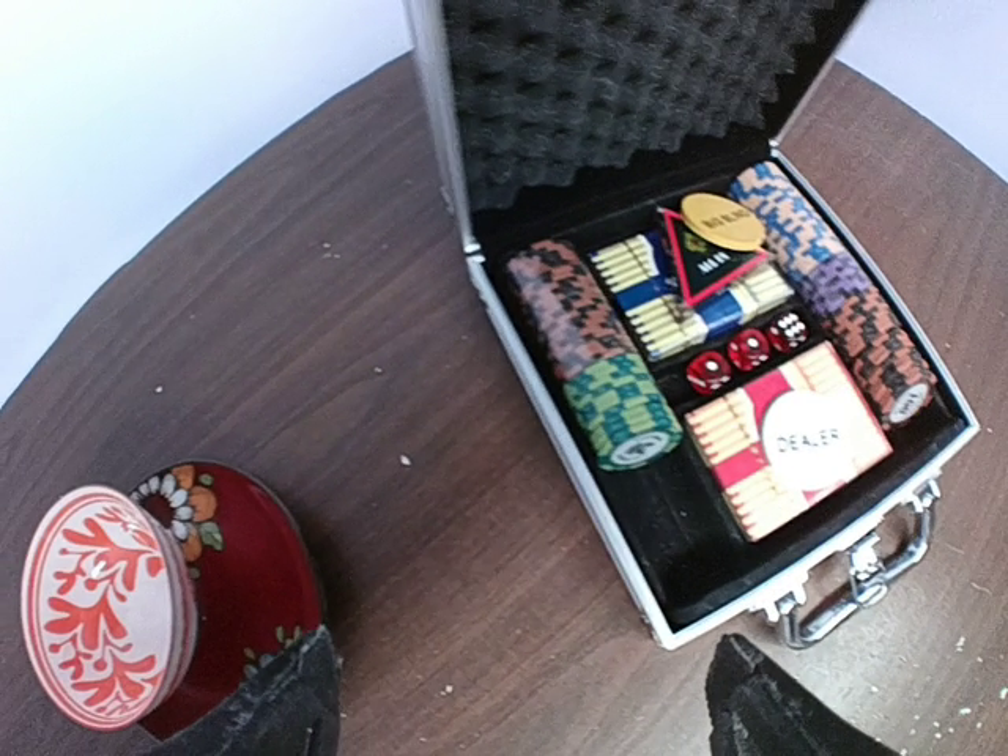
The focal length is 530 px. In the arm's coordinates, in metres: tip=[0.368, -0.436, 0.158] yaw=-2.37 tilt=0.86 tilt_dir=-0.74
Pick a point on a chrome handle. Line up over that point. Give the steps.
Chrome handle: at (873, 574)
Spot straight below the gripper: (544, 642)
Gap right in the picture ≈ 0.153 m
Gap up in the picture ≈ 0.016 m
Picture right, in the arm's axes = (cos(yaw), sin(yaw)) = (cos(-2.37), sin(-2.37)) = (-0.717, -0.697)
Picture up, in the arm's axes = (-sin(yaw), cos(yaw)) = (0.697, -0.717)
Move = gap right × picture right + gap up × picture up = 0.153 × (-0.717, -0.697) + 0.016 × (0.697, -0.717) = (-0.099, -0.118) m
Target = tip + move = (0.368, -0.436) + (-0.099, -0.118) = (0.269, -0.554) m
Distance to move = √((-0.099)² + (-0.118)²) = 0.154 m
Lined up before moving (within 0.02 m)? 0.154 ≥ 0.02, so no
